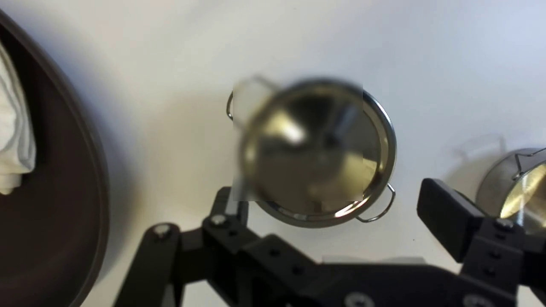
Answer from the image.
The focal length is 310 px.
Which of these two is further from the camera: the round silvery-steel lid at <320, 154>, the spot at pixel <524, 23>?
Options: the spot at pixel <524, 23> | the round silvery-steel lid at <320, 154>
the spot at pixel <524, 23>
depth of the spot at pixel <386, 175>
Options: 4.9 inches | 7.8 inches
7.8 inches
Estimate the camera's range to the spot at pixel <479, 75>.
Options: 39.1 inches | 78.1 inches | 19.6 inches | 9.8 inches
9.8 inches
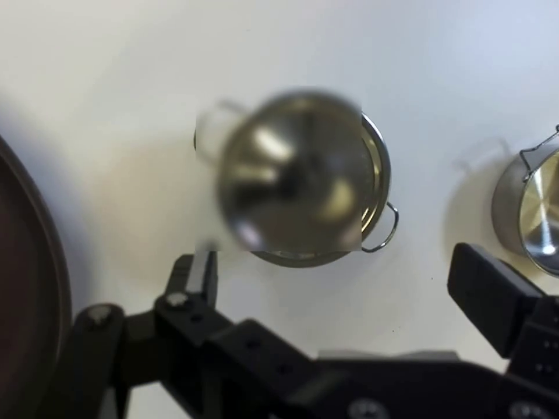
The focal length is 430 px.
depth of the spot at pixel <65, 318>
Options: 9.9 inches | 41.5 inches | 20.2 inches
9.9 inches
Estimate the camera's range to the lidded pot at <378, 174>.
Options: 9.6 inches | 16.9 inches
9.6 inches
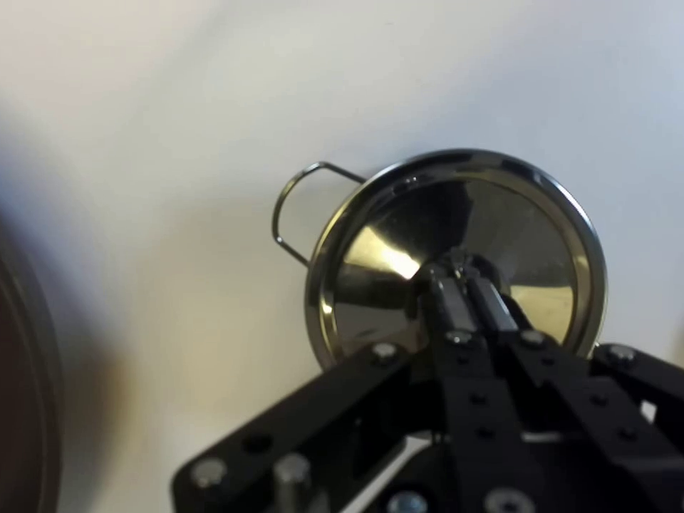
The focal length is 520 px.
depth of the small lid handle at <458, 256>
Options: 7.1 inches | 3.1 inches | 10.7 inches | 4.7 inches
7.1 inches
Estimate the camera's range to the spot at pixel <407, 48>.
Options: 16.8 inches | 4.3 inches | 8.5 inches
8.5 inches
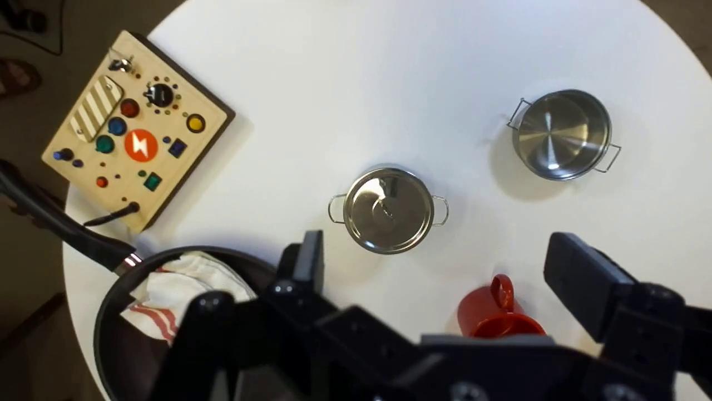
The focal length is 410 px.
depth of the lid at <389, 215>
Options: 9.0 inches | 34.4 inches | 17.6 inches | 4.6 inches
17.6 inches
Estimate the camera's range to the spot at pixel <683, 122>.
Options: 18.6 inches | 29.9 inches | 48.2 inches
18.6 inches
